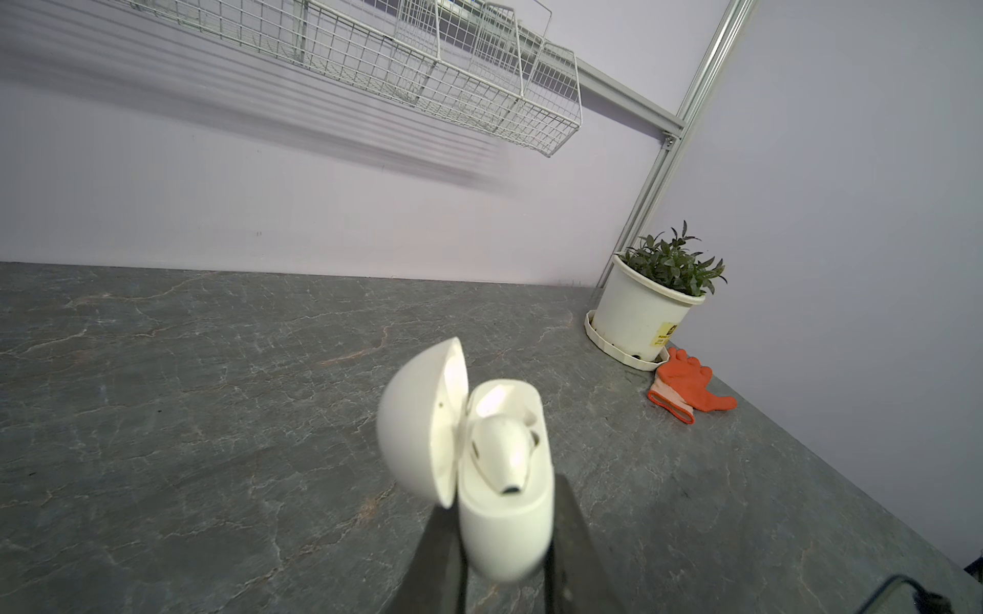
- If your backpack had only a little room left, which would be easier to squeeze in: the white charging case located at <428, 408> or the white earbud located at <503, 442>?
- the white earbud
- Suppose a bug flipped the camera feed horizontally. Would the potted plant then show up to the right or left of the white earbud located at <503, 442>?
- left
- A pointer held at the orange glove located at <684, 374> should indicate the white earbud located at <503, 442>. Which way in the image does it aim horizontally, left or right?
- left
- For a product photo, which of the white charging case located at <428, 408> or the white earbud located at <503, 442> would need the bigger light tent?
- the white charging case
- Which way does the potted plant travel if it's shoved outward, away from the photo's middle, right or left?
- right
